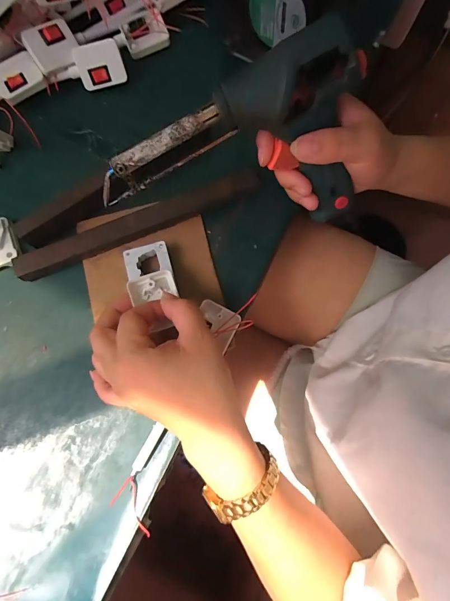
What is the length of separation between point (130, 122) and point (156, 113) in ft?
0.094

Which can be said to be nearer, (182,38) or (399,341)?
(399,341)

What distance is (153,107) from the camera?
0.337 meters

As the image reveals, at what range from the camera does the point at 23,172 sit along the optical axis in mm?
329

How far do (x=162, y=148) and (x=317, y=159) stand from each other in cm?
10.8

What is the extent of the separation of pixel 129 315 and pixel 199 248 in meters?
0.106

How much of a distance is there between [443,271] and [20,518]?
378 millimetres

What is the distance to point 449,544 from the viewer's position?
0.469 ft

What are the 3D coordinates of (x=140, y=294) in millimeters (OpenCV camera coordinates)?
(-72, -5, 275)

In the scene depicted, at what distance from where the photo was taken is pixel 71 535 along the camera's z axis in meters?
0.255

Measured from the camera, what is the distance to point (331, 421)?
271 mm

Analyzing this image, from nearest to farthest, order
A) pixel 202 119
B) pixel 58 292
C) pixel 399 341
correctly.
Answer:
pixel 202 119, pixel 399 341, pixel 58 292

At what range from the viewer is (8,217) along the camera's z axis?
0.314 meters

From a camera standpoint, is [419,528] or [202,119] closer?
[419,528]

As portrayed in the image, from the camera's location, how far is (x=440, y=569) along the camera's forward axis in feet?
0.478

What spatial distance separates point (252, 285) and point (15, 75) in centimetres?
31.8

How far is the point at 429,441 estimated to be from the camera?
6.54 inches

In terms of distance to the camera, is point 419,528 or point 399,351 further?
point 399,351

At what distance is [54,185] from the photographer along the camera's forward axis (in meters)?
0.325

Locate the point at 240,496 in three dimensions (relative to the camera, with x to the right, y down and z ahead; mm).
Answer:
(11, 132, 219)

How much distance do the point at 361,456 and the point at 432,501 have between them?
0.060m

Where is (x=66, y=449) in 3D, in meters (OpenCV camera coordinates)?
(-0.131, 0.124, 0.269)

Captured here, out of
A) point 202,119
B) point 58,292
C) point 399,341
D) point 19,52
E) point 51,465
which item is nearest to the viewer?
point 202,119
